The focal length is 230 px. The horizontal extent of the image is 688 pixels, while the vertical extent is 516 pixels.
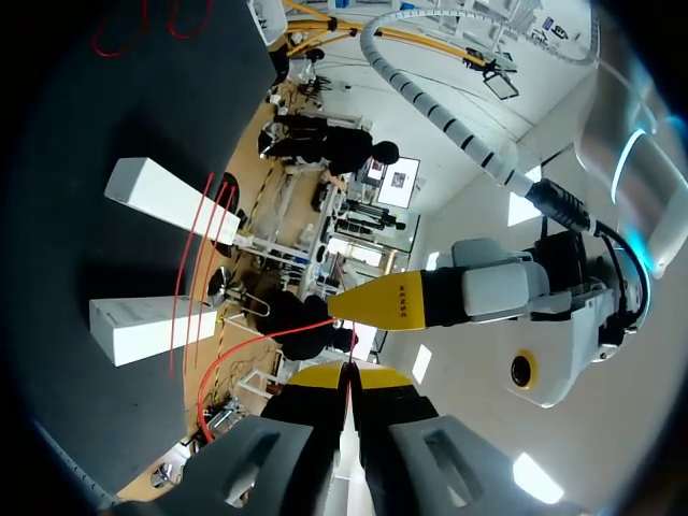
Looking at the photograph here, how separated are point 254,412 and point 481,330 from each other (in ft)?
13.63

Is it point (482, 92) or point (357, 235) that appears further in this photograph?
point (357, 235)

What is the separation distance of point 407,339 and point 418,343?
706 millimetres

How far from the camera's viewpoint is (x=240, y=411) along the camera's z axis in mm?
2266

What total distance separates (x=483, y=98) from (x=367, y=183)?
5.641 feet

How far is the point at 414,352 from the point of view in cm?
402.6

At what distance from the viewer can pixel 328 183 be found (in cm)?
405.3

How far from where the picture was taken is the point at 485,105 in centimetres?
172.6

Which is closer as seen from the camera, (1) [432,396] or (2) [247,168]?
(2) [247,168]

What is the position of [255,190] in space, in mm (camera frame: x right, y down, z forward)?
(-899, -688, 1950)

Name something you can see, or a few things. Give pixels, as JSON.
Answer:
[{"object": "thin red strap", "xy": [251, 341]}]

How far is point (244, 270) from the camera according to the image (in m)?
2.21

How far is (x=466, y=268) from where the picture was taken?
3.76 inches

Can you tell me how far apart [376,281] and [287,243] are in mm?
3397

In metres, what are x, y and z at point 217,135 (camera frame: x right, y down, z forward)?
(-0.294, -0.283, 0.383)

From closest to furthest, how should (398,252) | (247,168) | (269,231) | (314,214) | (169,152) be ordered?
(169,152)
(247,168)
(269,231)
(314,214)
(398,252)

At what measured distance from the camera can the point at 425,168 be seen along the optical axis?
367.0 cm

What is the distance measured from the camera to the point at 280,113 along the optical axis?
1.65 m
